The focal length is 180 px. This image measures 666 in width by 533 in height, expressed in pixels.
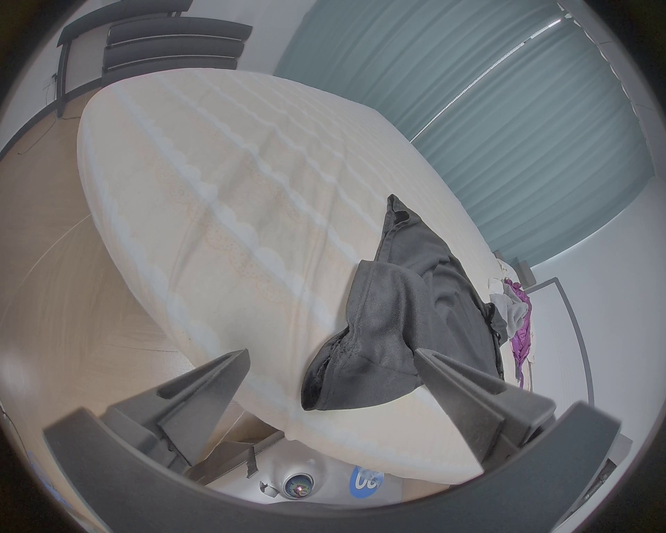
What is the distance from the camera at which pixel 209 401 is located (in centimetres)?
5.3

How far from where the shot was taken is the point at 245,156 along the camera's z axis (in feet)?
0.550

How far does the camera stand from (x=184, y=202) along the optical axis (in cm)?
11.6

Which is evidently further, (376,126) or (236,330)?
(376,126)

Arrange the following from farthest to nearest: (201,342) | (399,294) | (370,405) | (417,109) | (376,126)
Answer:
1. (417,109)
2. (376,126)
3. (399,294)
4. (370,405)
5. (201,342)

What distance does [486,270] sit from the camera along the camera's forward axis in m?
0.651

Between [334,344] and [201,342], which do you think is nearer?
[201,342]

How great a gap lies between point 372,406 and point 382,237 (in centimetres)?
20.0

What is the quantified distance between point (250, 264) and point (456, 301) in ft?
1.117

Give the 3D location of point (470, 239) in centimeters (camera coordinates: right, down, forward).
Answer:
(61.9, -11.9, 68.0)

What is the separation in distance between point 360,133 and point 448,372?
0.565m

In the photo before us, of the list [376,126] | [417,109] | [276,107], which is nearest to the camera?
[276,107]

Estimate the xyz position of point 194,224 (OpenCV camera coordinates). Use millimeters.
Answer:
(-106, -32, 115)

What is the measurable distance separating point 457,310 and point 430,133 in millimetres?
1552

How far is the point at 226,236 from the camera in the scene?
0.127 meters

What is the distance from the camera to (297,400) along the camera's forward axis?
0.110 meters

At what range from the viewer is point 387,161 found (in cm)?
43.3

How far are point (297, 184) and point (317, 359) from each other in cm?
18.1

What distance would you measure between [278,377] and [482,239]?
1472mm

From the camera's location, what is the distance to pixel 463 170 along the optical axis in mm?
1181

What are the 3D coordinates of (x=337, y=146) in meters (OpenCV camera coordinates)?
(0.010, -0.229, 0.304)

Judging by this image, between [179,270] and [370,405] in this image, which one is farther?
[370,405]

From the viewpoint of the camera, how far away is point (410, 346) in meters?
0.165
